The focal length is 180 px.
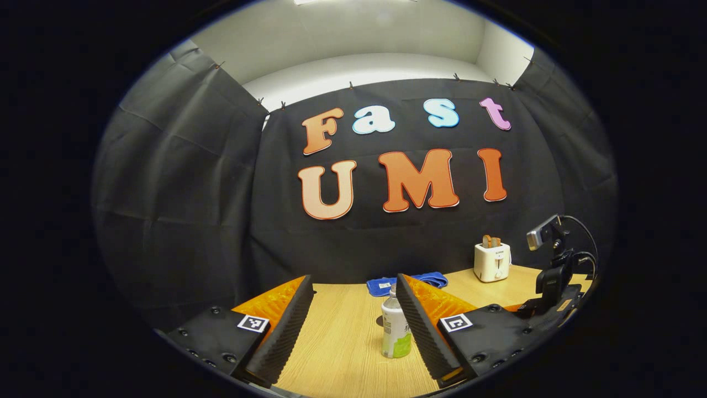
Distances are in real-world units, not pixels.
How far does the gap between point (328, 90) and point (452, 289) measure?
1802 mm

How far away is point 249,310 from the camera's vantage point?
0.250 feet

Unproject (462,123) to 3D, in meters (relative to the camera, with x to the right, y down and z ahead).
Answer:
(0.647, -0.527, 0.803)

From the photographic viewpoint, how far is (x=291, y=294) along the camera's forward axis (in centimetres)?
10.8

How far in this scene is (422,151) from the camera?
0.81 meters

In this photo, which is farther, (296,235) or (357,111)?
(357,111)

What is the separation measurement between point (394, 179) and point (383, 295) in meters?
0.58

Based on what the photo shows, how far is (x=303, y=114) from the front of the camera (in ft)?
3.77

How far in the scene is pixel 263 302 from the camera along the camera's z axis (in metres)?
0.09

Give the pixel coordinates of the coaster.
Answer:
(380, 321)

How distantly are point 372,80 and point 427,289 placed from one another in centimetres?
172.1

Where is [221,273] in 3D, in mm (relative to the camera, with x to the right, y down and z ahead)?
(-553, 341, 531)

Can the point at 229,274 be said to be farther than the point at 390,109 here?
No

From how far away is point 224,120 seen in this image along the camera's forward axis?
762 mm

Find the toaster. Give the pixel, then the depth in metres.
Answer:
(491, 260), 0.506 metres

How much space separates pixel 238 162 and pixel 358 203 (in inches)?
29.22

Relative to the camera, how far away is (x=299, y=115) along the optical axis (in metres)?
1.16

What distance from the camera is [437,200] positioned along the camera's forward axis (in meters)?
0.75

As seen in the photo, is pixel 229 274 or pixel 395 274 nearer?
pixel 229 274
